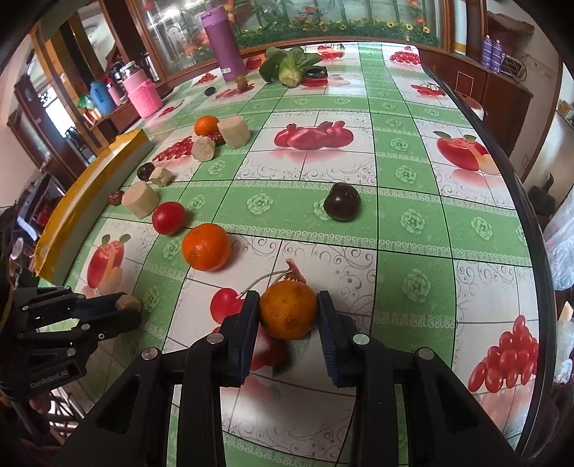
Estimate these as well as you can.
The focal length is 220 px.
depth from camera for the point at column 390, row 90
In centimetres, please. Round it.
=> Approximately 27 centimetres
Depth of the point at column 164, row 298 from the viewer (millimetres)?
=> Approximately 152 millimetres
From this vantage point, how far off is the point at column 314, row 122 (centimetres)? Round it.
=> Approximately 24 centimetres
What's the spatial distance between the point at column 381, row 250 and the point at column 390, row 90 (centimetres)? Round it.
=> Approximately 30 centimetres
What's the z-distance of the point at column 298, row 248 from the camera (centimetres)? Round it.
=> Approximately 15 centimetres
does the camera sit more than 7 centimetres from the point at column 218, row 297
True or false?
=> True
